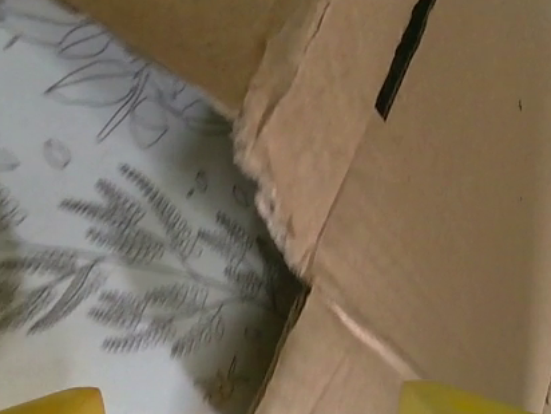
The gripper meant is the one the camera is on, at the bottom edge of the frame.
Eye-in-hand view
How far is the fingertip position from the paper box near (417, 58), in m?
0.11 m

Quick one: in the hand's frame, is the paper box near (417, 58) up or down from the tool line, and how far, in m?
0.05 m up

